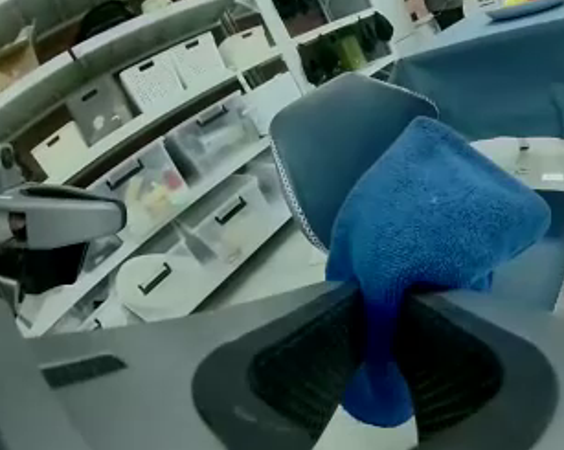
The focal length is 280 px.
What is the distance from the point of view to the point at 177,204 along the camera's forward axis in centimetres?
130.5

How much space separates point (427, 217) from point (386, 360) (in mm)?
63

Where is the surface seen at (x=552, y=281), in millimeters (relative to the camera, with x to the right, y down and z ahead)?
(407, 125, 316)

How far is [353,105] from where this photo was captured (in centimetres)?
56.4

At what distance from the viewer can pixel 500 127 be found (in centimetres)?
48.1

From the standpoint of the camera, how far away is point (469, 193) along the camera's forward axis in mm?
95

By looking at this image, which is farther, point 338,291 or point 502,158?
point 502,158

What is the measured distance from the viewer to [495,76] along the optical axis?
0.40 metres

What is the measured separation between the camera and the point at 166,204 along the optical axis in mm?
1292

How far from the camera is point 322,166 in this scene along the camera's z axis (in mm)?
544

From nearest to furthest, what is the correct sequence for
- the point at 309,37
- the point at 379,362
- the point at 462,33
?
the point at 379,362, the point at 462,33, the point at 309,37

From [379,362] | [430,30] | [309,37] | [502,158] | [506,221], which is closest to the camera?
[506,221]

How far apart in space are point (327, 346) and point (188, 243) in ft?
4.47

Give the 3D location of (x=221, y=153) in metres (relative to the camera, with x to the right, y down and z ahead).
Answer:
(-0.330, -0.362, 1.490)

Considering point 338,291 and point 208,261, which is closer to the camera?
point 338,291

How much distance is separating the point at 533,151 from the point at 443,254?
4.807 ft

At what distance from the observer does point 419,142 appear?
0.364ft

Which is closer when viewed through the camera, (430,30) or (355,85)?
(355,85)

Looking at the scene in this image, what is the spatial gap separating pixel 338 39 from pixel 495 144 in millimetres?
1252

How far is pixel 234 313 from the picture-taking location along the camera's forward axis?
0.09m

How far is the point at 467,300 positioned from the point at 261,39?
1653 millimetres

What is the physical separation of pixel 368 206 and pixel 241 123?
147.7 centimetres

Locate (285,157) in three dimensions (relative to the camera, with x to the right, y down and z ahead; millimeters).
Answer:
(4, -125, 521)
